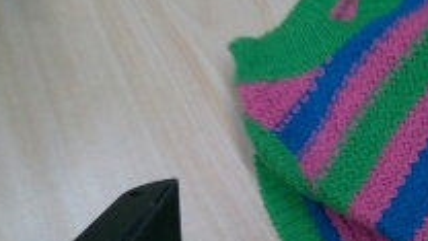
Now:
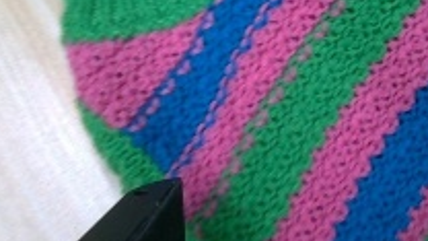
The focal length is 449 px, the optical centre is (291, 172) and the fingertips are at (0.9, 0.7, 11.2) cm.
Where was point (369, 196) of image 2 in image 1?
[418, 173]
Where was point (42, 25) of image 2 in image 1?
[211, 78]
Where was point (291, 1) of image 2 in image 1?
[371, 61]
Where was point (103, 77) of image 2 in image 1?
[261, 101]
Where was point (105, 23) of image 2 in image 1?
[262, 72]
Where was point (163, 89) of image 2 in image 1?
[294, 110]
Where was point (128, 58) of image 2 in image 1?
[274, 92]
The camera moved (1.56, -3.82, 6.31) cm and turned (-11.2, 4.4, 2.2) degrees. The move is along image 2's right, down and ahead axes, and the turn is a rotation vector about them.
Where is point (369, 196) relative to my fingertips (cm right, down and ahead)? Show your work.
Match in image 1: (418, 173)
Lens distortion: small
Corrected for the turn = (418, 173) rotated by (11.2, -4.4, -2.2) degrees = (382, 81)
Parallax in y = 81 - 196 = -115 px
Pixels from centre = 81 - 172 = -91 px
Depth = (focal length * move down - pixels from centre * move ahead) / parallax = (449 * (-3.82) - (-91) * 6.31) / (-115) = (-1715.18 - (-574.21)) / (-115) = -1140.97 / (-115) = 9.9 cm
Right of the camera = (x - centre x) * depth / focal length = (369 - 291) * 9.9 / 449 = 1.7 cm
Down from the camera = (y - centre y) * depth / focal length = (196 - 172) * 9.9 / 449 = 0.5 cm
From the fingertips = (right, down, depth) - fingertips = (1.7, 0.5, 9.9) - (0.9, 0.7, 11.2) = (0.8, -0.2, -1.3) cm
Between the fingers? yes
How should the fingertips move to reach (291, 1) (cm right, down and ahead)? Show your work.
Match in image 1: (371, 61)
Lens distortion: small
Corrected for the turn = (371, 61) rotated by (11.2, -4.4, -2.2) degrees = (334, -39)
Parallax in x = 334 - 291 = 43 px
Pixels from centre = 334 - 291 = 43 px
Depth = (focal length * move right - pixels from centre * move ahead) / parallax = (449 * 1.56 - 43 * 6.31) / 43 = (700.44 - 271.33) / 43 = 429.11 / 43 = 10.0 cm
Right of the camera = (x - centre x) * depth / focal length = (291 - 291) * 10.0 / 449 = 0.0 cm
Down from the camera = (y - centre y) * depth / focal length = (1 - 172) * 10.0 / 449 = -3.8 cm
From the fingertips = (right, down, depth) - fingertips = (0.0, -3.8, 10.0) - (0.9, 0.7, 11.2) = (-0.9, -4.5, -1.2) cm
Between the fingers? no
